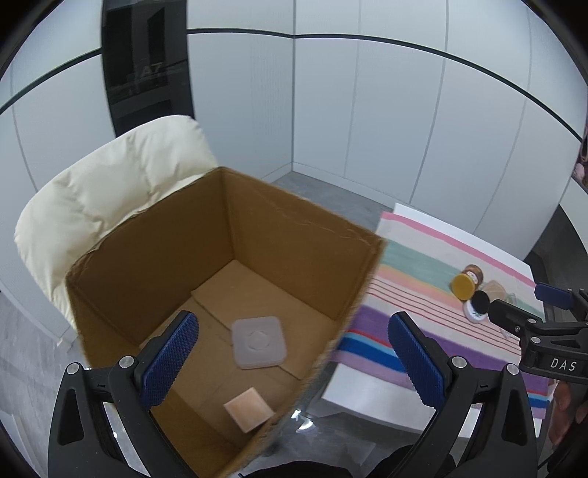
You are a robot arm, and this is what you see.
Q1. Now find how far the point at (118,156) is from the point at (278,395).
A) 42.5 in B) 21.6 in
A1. B) 21.6 in

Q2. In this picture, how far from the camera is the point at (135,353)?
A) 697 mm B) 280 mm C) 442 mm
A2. B) 280 mm

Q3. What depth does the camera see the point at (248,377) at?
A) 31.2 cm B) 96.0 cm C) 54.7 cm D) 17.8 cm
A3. A) 31.2 cm

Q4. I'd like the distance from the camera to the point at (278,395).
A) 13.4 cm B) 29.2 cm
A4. B) 29.2 cm

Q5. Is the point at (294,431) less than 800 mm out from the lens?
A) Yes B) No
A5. A) Yes

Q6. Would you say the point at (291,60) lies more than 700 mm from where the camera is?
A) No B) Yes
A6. B) Yes

